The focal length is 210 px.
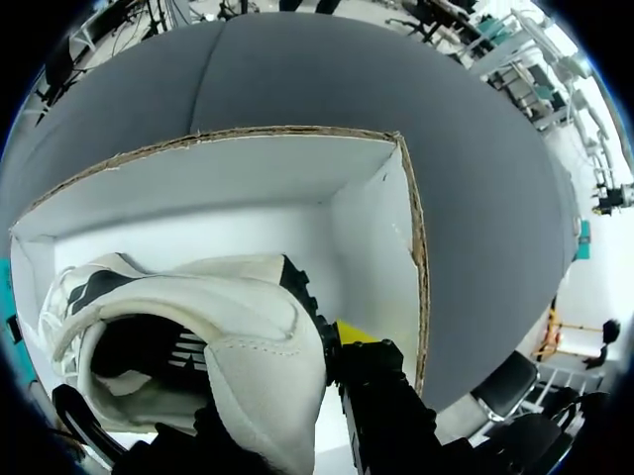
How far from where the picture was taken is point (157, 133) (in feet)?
0.478

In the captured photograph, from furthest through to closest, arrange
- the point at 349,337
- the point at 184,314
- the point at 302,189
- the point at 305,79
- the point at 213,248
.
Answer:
1. the point at 305,79
2. the point at 213,248
3. the point at 302,189
4. the point at 349,337
5. the point at 184,314

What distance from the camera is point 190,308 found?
6.3 cm

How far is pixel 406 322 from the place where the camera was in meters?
0.087

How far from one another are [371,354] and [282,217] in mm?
123

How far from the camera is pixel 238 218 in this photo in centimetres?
15.9

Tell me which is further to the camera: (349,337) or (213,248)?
(213,248)

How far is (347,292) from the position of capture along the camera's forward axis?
16.6 centimetres

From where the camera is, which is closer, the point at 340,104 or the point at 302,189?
the point at 302,189

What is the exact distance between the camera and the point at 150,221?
0.139 m

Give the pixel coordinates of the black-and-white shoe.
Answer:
(249, 337)

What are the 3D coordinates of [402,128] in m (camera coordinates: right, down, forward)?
(0.100, -0.134, 0.204)

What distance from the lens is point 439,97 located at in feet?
0.754

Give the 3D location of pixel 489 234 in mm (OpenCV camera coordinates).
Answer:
(251, -12, 228)

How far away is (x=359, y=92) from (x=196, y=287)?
0.817 feet

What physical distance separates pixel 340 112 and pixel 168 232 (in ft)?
0.660

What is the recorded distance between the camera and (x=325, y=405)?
0.530 ft

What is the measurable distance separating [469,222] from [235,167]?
0.876 feet
